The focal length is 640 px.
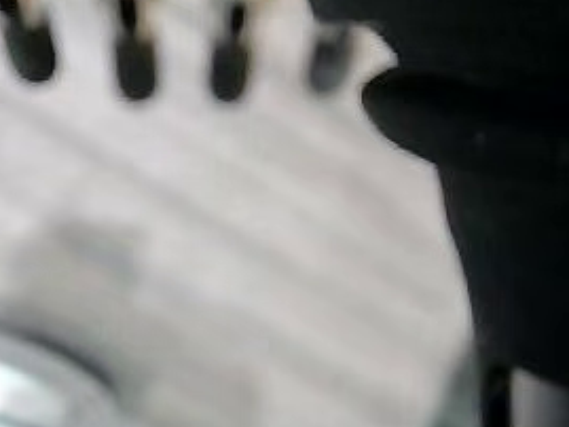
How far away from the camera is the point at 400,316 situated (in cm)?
73.2

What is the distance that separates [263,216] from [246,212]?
0.064 ft

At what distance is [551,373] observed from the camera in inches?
2.95

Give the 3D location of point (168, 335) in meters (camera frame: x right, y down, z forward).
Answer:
(-0.111, 0.118, 0.609)

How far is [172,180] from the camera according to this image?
63.1cm

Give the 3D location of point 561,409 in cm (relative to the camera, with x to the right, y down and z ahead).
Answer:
(2.9, 2.1, 7.6)

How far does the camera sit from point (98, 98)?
0.606 m

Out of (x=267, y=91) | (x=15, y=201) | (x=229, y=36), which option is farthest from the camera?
(x=267, y=91)

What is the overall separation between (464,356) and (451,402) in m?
0.053

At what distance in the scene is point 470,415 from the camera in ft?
2.478

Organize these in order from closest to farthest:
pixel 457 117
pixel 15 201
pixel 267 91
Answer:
1. pixel 457 117
2. pixel 15 201
3. pixel 267 91

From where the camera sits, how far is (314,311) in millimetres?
685

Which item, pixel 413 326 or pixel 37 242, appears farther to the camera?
pixel 413 326

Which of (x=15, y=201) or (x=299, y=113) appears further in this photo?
(x=299, y=113)

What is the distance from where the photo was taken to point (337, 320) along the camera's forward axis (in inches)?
27.41

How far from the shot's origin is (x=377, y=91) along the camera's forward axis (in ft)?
0.254

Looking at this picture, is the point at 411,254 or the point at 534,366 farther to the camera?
the point at 411,254

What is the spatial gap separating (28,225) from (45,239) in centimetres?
2.1

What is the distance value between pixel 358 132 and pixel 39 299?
390 mm

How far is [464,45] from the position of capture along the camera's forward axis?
0.212 feet

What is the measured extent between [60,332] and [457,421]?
446 millimetres

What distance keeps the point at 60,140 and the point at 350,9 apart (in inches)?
21.97

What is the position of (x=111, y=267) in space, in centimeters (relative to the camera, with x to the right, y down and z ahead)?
(-16.3, 5.1, 59.1)
